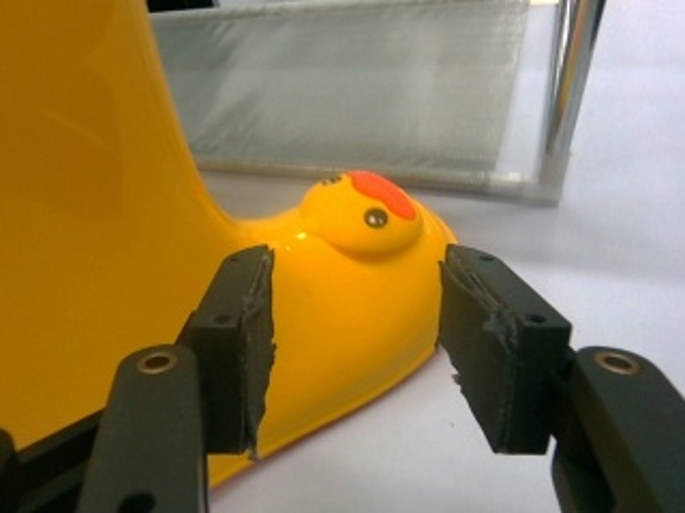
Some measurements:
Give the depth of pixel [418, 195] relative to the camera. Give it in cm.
Estimated at 25.0 centimeters.
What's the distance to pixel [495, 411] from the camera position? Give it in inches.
That's 3.1 inches.
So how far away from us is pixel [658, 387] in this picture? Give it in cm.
Depth: 6.4 centimeters.
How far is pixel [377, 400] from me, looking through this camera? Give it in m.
Depth: 0.179 meters.
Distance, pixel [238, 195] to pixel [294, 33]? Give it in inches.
That's roughly 8.6 inches.
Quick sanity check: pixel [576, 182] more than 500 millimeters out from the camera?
No
